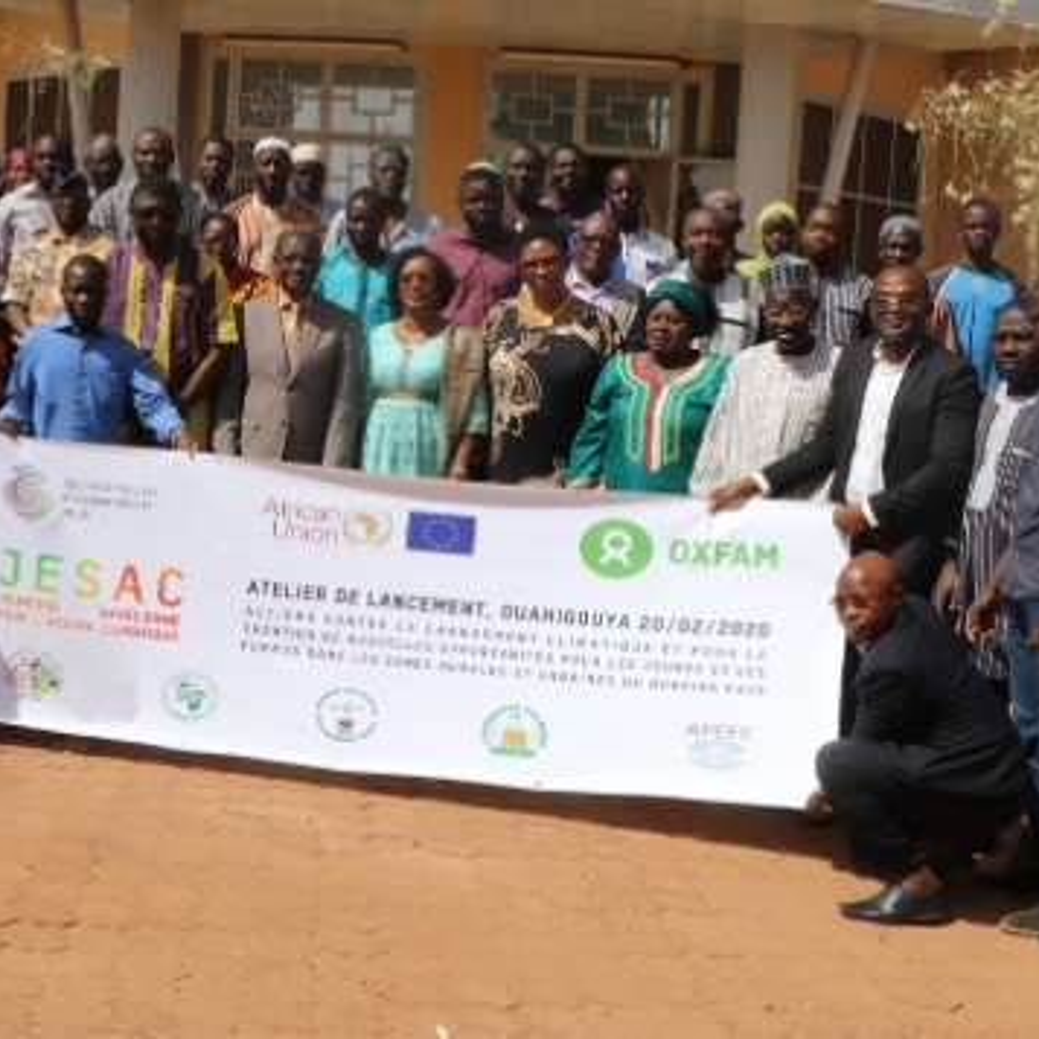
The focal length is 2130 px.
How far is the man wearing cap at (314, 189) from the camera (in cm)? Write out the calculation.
Edge pixels: (300, 142), (327, 227)
True span ≈ 40.3 cm
Span in the image = √((327 - 300)² + (227 - 142)²) = 89 px
Depth = focal length × true span / span in the image = 2130 × 40.3 / 89 = 964.5 cm
